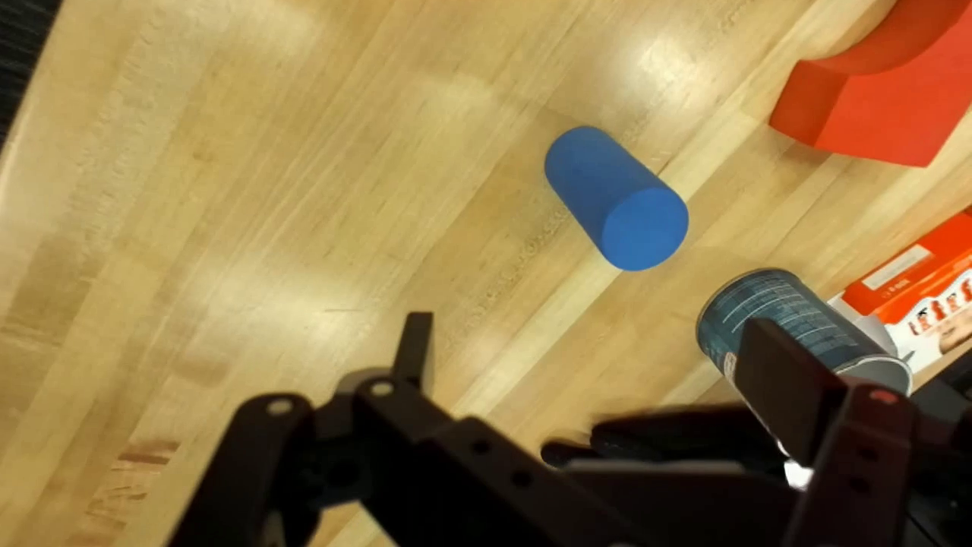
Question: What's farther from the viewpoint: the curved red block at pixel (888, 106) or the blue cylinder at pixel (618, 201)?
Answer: the curved red block

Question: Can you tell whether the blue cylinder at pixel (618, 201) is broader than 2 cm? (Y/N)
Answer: Y

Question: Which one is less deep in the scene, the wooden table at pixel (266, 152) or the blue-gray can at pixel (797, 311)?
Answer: the wooden table

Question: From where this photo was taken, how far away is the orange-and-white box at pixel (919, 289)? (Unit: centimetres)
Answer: 34.3 cm

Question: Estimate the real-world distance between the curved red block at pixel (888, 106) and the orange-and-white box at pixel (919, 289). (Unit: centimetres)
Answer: 14.7 cm

